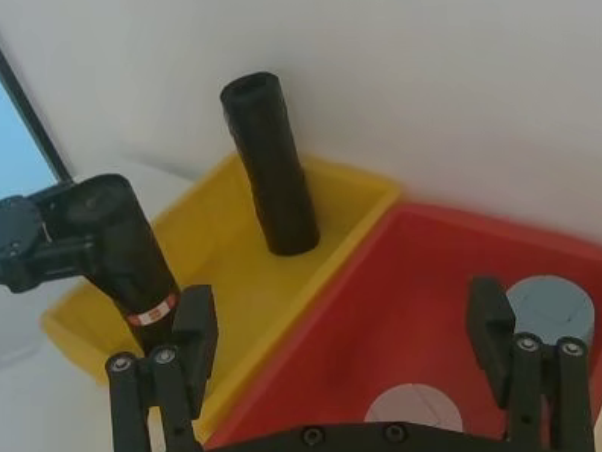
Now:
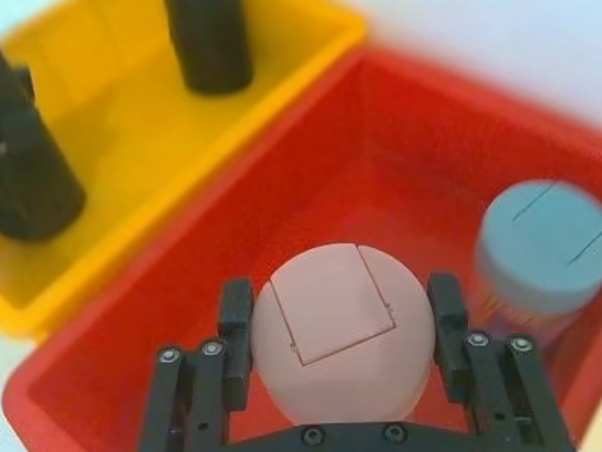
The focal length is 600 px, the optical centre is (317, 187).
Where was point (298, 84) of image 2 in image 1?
[358, 235]
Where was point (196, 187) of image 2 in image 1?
[300, 315]
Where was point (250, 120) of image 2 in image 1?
[328, 265]
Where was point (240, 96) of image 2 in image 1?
[313, 252]
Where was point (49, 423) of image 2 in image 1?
out of view
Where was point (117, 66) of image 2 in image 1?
[217, 242]
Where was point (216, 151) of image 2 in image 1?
[309, 289]
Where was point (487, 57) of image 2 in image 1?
[488, 197]
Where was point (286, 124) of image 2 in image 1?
[354, 264]
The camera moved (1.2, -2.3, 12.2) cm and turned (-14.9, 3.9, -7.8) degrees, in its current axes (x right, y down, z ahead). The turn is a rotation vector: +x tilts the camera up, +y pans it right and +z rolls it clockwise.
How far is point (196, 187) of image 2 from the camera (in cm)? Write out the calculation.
Same point in image 1: (300, 315)
Lens distortion: small
With the camera's turn undone = (300, 315) rotated by (14.9, -3.9, 7.8) degrees = (253, 152)
Shift in x = 253 - 196 = 57 px
Pixels from centre = 253 - 317 = -64 px
Depth = (focal length · move right - pixels from centre · move ahead) / shift = (600 · 1.2 - (-64) · 12.2) / 57 = (720 - (-780.8)) / 57 = 1500.8 / 57 = 26.3 cm
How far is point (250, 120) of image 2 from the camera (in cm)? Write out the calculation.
Same point in image 1: (328, 265)
Lens distortion: small
With the camera's turn undone = (328, 265) rotated by (14.9, -3.9, 7.8) degrees = (287, 106)
Shift in x = 287 - 250 = 37 px
Pixels from centre = 287 - 317 = -30 px
Depth = (focal length · move right - pixels from centre · move ahead) / shift = (600 · 1.2 - (-30) · 12.2) / 37 = (720 - (-366)) / 37 = 1086 / 37 = 29.4 cm
